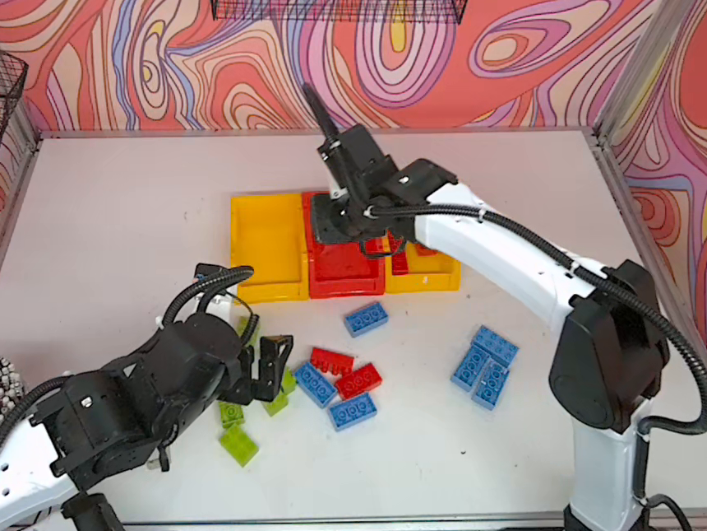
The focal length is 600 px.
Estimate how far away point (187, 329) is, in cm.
52.8
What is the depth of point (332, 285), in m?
0.963
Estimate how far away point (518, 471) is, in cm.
82.5
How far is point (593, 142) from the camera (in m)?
1.269
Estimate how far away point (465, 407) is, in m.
0.880
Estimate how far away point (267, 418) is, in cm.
87.0
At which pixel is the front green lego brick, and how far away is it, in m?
(243, 449), 0.826 m
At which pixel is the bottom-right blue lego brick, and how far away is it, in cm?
(489, 388), 88.3 cm
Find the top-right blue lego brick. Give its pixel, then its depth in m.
(489, 344), 0.926 m
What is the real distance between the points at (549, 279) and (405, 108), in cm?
76.5
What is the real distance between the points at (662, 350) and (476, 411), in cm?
39.0
